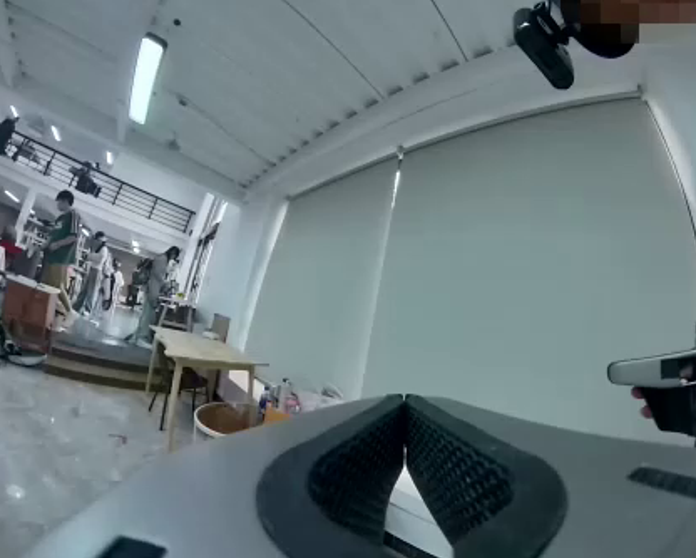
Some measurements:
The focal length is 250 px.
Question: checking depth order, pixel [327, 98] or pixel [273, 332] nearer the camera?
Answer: Pixel [327, 98].

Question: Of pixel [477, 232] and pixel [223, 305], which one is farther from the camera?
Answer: Pixel [223, 305].

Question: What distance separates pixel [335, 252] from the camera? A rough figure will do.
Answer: Approximately 213 cm.

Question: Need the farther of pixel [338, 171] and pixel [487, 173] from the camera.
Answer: Pixel [338, 171].

